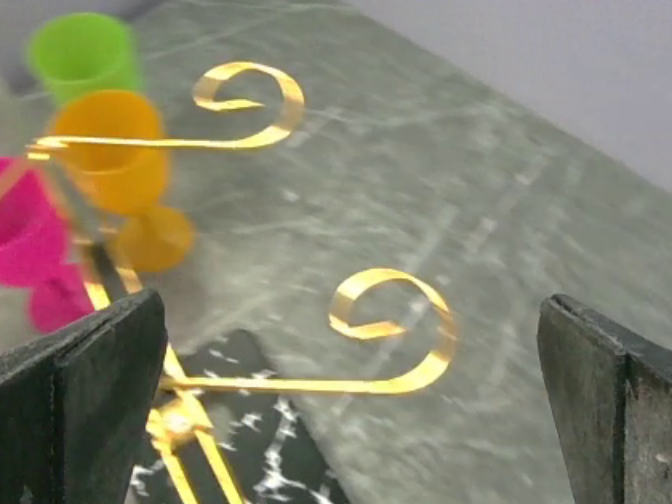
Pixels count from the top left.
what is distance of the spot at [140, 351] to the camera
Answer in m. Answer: 0.138
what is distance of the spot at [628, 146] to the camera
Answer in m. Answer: 0.664
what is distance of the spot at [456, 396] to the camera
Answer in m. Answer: 0.557
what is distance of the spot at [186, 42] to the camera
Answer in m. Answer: 0.769
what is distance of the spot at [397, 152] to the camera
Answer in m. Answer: 0.689
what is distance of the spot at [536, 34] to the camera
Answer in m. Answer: 0.640
